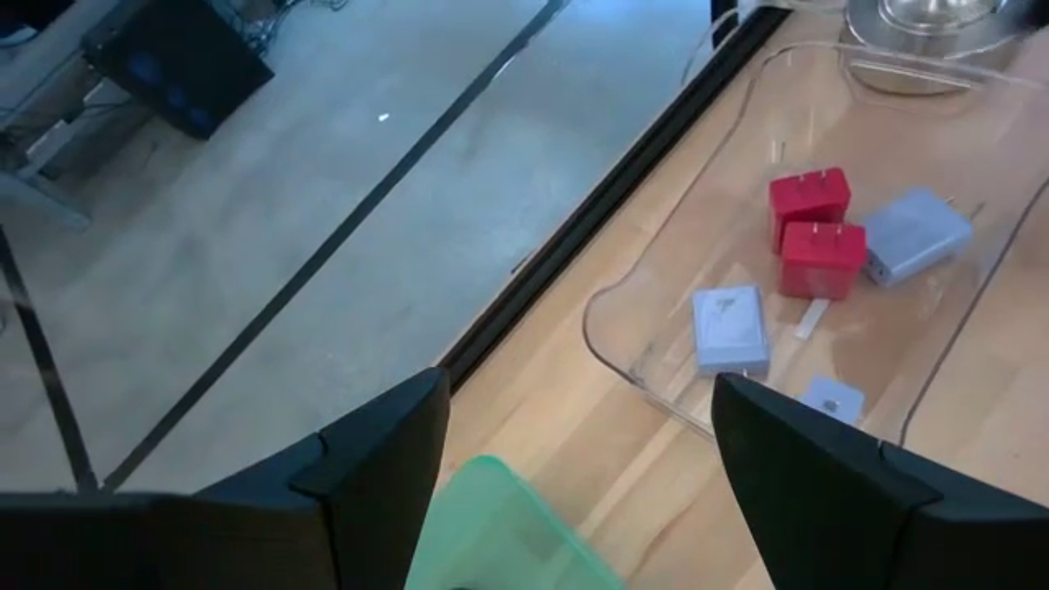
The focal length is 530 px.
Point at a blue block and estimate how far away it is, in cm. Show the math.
Location: (733, 351)
Edge pixels: (695, 335), (763, 329)
Size in pixels = √((763 − 695)² + (335 − 329)²) = 68 px
Actual size ≈ 4.4 cm
Depth = focal length × actual size / size in pixels = 530 × 4.4 / 68 = 34.3 cm
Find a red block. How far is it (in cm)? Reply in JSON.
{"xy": [825, 246], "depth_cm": 33.1}
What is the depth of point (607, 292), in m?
0.435
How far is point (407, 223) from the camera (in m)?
1.742
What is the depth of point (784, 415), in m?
0.083
